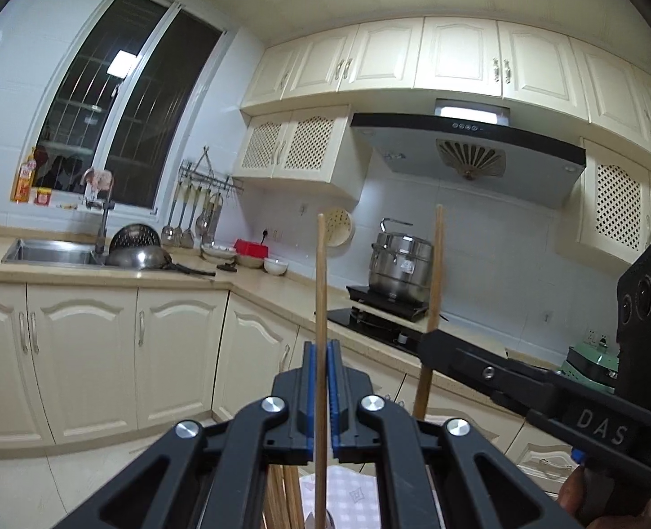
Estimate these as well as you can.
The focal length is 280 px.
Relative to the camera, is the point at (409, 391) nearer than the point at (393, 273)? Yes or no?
Yes.

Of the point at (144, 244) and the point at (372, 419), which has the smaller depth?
The point at (372, 419).

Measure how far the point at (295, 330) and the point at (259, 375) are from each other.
289 millimetres.

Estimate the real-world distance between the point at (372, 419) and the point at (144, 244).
1279 millimetres.

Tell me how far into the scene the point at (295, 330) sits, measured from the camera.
962 millimetres.

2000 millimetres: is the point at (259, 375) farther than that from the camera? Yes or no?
No.

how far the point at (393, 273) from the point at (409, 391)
442 millimetres.

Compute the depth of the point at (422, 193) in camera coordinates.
1338 millimetres.

